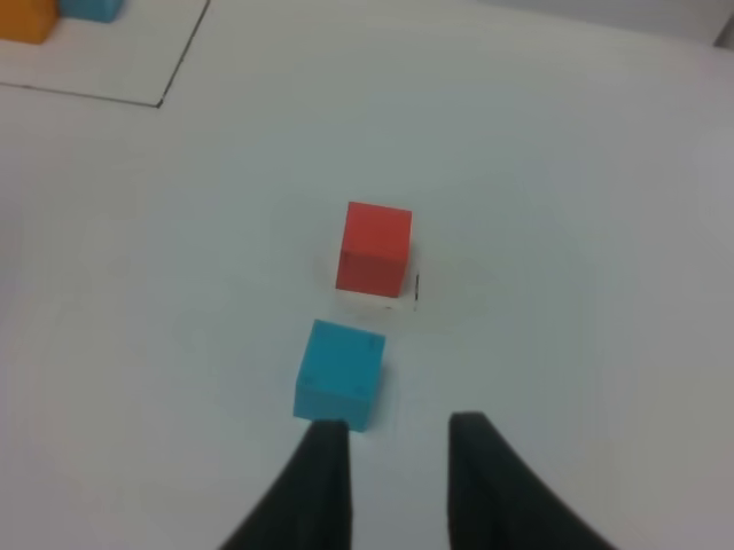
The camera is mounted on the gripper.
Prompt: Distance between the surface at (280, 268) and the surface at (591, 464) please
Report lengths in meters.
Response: about 0.213 m

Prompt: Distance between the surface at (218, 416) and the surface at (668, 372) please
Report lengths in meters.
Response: about 0.268 m

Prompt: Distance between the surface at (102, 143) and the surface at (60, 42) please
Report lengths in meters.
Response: about 0.121 m

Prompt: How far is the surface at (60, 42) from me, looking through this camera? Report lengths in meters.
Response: about 0.541 m

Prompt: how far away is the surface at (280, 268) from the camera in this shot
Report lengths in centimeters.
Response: about 43.5 cm

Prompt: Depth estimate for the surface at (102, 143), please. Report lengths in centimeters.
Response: about 48.1 cm

